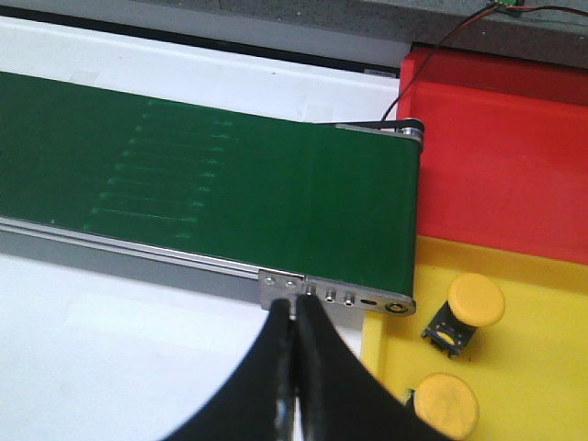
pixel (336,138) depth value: 39.7 centimetres.
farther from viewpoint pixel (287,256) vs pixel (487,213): Pixel (487,213).
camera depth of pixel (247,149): 38.8 centimetres.
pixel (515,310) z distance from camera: 38.5 centimetres.
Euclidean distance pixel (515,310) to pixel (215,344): 25.3 centimetres.
